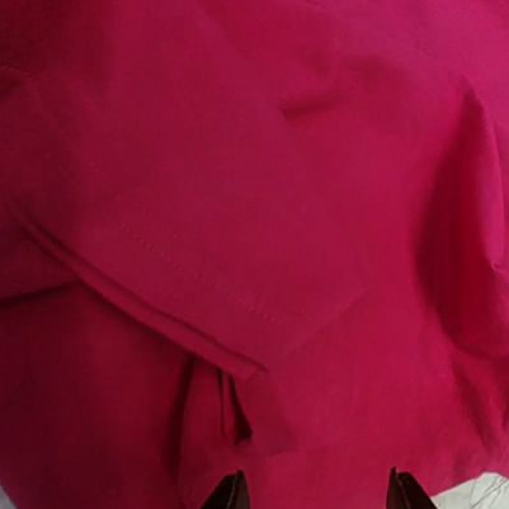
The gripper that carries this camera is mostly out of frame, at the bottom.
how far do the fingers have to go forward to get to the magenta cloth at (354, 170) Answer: 11.3 cm
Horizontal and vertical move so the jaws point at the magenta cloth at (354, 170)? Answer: Right 1.6 cm, up 5.3 cm
